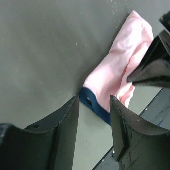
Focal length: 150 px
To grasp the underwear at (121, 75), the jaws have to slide right.
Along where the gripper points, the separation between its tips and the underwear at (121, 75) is 91 millimeters.
